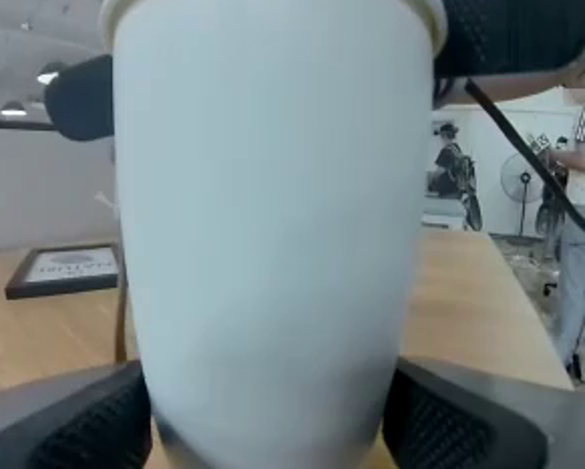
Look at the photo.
Query: Guess how far the surface at (27, 3) is from the lens.
Result: 2.747 meters.
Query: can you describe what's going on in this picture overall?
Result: a big white tapered cup fills the middle of the view, right between the dark fingers of a gripper. behind it is a light wooden table with a framed sign on the left. further back on the right there's a standing fan, a black and white picture on the wall and part of a person.
Query: Tell me the distance between the camera and the surface at (83, 15).
Result: 3.457 meters.
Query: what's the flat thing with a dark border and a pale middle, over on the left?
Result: it looks like a framed sign or print lying on the wooden table.
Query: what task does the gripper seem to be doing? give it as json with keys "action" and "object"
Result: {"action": "gripping or about to grip", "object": "white cup"}
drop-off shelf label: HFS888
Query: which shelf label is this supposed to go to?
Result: it should go to the shelf labelled HFS888.
